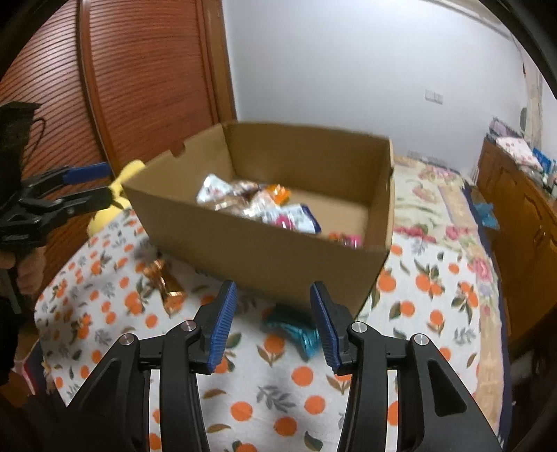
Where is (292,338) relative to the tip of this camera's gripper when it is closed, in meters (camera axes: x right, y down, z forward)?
(0.019, 0.072, 0.067)

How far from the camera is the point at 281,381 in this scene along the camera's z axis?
0.534ft

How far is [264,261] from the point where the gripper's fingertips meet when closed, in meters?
0.046

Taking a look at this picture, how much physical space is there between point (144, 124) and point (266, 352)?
3.242 feet

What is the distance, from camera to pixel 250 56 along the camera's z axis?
5.179 ft

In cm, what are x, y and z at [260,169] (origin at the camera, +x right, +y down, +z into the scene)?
(-2.4, -11.7, 40.2)

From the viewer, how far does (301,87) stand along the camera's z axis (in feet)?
5.408

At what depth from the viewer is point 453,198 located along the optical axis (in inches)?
30.55

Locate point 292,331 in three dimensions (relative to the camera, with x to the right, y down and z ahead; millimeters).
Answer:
(19, 95, 185)

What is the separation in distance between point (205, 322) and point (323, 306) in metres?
0.054

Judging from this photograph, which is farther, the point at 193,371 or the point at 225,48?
the point at 225,48

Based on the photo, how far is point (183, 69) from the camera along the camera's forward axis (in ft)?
2.615

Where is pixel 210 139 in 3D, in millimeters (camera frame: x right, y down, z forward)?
(-113, -164, 353)

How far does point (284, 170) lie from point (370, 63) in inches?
68.00

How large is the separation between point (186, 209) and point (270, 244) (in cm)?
8.1

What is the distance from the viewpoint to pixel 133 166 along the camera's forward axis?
616mm

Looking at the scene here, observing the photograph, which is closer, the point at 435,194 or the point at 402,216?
the point at 402,216

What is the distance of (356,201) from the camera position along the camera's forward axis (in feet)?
1.138

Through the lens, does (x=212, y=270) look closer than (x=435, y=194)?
Yes

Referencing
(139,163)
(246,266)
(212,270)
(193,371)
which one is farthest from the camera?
(139,163)

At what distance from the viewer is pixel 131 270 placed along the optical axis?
27.5cm

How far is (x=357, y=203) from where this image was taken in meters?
0.346

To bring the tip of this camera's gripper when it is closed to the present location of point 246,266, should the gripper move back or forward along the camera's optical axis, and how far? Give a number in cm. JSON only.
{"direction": "forward", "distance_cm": 6.6}

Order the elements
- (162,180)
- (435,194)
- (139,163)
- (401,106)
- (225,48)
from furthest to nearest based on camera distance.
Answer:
(225,48) > (401,106) > (435,194) > (139,163) > (162,180)

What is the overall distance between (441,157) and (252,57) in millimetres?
2031

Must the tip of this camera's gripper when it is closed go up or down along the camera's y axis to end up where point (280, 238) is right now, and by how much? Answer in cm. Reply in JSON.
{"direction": "up", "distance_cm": 3.1}

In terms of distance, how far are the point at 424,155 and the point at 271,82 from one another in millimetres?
1610
